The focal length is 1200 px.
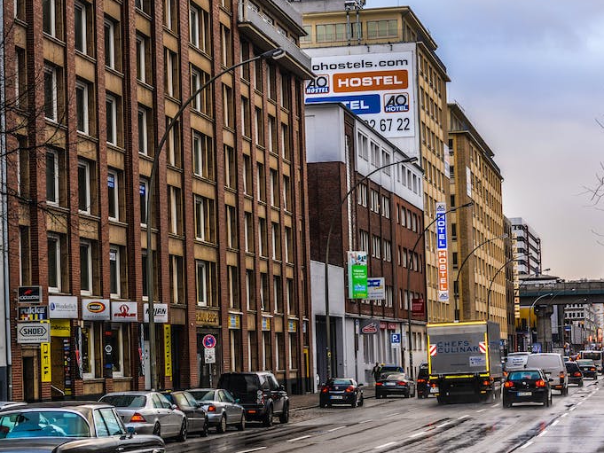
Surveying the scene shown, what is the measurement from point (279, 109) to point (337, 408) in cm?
1907

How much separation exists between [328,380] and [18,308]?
20148 millimetres

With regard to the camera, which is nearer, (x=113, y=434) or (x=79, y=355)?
(x=113, y=434)

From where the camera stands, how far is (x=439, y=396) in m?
51.0

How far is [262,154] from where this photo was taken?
2402 inches

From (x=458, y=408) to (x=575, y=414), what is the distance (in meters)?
7.34

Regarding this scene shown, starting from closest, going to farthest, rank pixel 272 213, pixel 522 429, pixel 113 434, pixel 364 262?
pixel 113 434
pixel 522 429
pixel 272 213
pixel 364 262

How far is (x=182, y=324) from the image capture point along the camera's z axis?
4863cm

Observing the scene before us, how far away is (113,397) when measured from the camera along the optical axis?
29.5m

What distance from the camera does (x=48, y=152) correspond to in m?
38.5

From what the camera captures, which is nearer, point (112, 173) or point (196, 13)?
point (112, 173)

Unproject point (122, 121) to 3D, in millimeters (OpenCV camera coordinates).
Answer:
(-6627, -3905, 44426)

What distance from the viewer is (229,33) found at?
56.9m

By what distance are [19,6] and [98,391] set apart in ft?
42.5

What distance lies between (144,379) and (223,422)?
912 cm

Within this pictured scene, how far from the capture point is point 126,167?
44.4m

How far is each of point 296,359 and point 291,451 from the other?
3819 centimetres

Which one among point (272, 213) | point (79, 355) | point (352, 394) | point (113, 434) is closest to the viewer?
point (113, 434)

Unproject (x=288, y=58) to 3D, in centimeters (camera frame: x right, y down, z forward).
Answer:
(-70, -887, 6346)

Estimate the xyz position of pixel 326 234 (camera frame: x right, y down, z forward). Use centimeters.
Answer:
(153, 49, 7412)

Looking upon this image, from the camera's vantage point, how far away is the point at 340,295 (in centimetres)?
7266

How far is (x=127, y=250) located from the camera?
44280 mm

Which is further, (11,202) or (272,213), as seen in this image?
(272,213)
